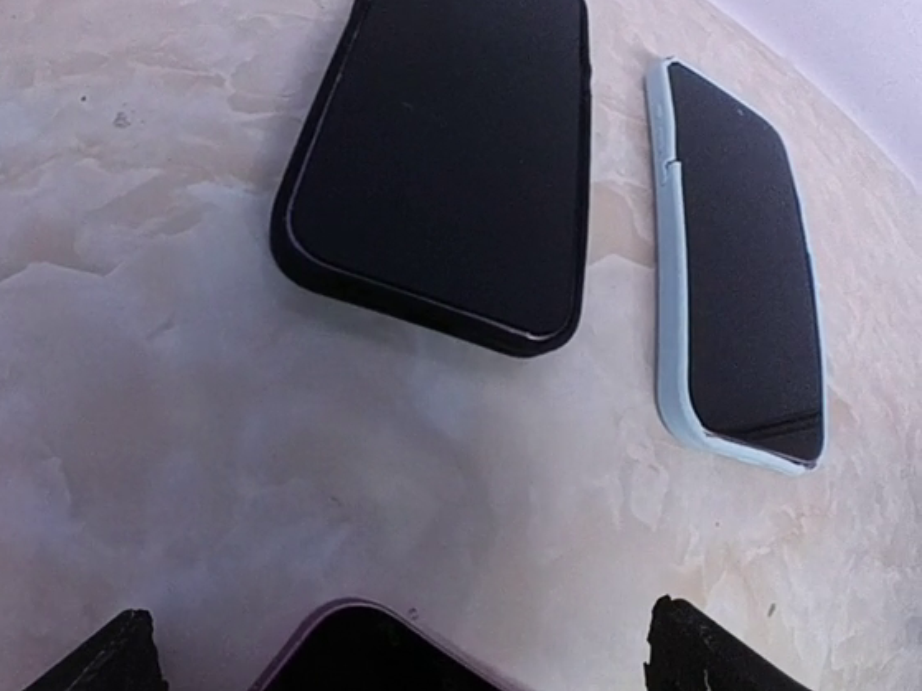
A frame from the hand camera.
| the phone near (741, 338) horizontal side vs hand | right |
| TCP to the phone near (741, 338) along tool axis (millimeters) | 78 |
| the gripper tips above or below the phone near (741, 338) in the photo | below |
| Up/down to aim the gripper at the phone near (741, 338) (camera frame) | up |
